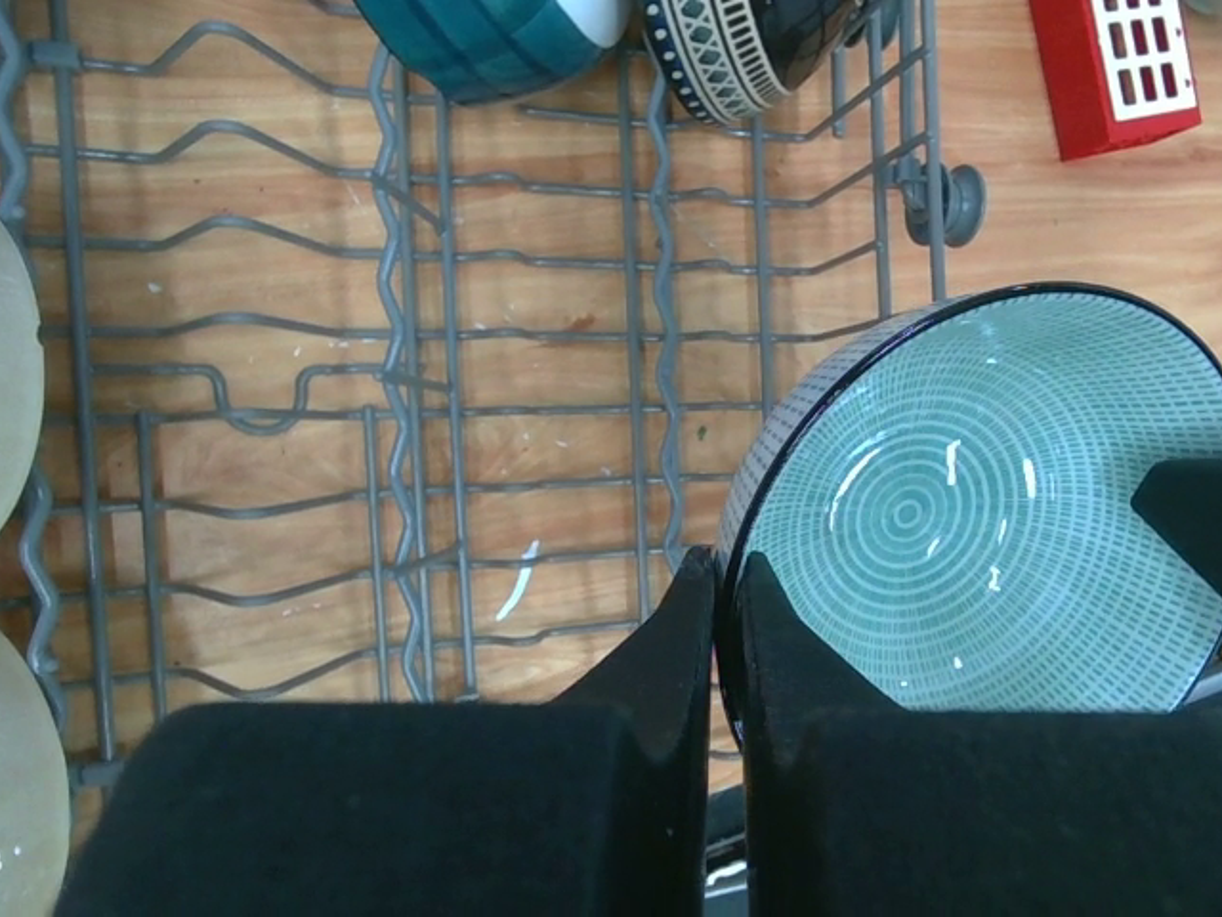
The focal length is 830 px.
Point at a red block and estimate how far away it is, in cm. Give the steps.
Location: (1112, 42)
Edges: (1045, 81), (1187, 53)
Size in pixels = √((1187 − 1045)² + (81 − 53)²) = 145 px
Actual size ≈ 6.9 cm
Distance = focal length × actual size / size in pixels = 830 × 6.9 / 145 = 39.5 cm
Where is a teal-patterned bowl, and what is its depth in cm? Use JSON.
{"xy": [961, 447], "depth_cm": 17.0}
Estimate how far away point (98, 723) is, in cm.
27.3
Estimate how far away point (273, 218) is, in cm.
29.0
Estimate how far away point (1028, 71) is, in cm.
40.7
